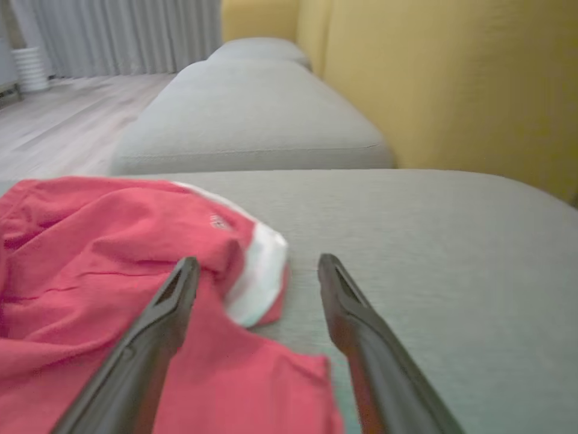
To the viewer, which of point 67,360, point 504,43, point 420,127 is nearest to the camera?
point 67,360

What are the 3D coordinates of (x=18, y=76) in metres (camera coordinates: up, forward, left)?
(1.162, 2.220, 2.206)

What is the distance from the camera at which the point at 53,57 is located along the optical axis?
2998 mm

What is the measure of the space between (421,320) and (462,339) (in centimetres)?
2.3

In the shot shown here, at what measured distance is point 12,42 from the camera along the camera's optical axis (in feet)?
7.726

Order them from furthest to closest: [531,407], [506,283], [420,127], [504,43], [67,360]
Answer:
1. [420,127]
2. [504,43]
3. [506,283]
4. [531,407]
5. [67,360]

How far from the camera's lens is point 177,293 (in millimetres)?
83

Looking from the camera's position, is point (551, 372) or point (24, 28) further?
point (24, 28)

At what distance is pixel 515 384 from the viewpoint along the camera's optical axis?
0.159 meters

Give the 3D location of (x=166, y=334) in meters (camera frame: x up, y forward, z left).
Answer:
(-0.031, 0.072, 0.032)

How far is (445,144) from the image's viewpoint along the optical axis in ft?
1.709

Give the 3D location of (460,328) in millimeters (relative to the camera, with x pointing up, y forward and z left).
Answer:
(-68, 184, -103)

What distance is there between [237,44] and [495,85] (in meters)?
1.964

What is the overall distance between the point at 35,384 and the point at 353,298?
142 mm

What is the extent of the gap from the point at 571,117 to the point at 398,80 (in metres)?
0.282

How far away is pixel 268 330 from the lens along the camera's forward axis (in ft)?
0.555

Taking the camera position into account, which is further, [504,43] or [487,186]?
[504,43]

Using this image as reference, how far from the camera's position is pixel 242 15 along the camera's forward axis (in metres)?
2.363

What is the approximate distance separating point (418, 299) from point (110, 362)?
0.189 meters

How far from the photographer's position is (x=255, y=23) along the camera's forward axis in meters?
2.376

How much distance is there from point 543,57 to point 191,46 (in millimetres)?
3406

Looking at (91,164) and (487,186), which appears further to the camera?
(91,164)

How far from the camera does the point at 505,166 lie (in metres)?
0.521
